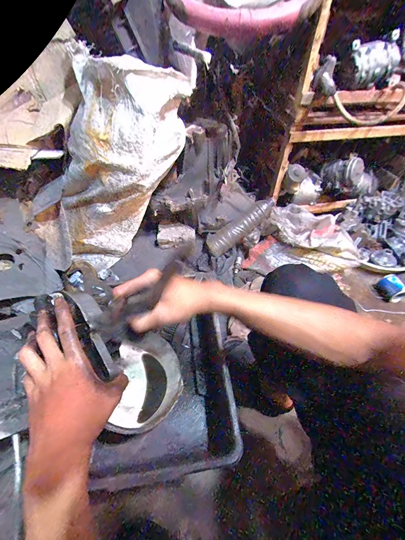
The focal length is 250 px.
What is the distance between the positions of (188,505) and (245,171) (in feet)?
3.284

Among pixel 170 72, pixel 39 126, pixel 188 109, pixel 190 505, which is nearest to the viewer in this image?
pixel 190 505

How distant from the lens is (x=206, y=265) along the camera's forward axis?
0.984 m

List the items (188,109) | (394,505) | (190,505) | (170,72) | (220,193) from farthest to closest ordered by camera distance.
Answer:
(220,193), (188,109), (170,72), (190,505), (394,505)

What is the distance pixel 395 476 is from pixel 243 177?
96.3 centimetres

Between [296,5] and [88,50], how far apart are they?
0.470m

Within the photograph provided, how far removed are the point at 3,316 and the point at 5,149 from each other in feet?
1.560

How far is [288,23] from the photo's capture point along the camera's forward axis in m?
0.531

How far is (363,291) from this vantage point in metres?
0.944

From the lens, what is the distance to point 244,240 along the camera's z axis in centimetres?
100.3

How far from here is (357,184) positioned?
40.55 inches

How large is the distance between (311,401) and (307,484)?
0.372 ft

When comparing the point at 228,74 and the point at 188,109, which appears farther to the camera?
the point at 188,109

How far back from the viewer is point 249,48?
589mm

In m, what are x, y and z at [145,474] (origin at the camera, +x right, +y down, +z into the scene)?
(-0.094, 0.337, 0.407)

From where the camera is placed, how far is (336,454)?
0.374m

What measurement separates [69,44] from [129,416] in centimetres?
85.7

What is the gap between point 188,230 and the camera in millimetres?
1052

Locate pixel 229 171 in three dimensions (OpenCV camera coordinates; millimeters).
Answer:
(100, -362, 904)

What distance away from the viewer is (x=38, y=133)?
0.724 meters

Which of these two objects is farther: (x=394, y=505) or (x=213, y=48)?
(x=213, y=48)

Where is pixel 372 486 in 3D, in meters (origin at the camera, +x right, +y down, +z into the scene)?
(0.235, 0.299, 0.342)
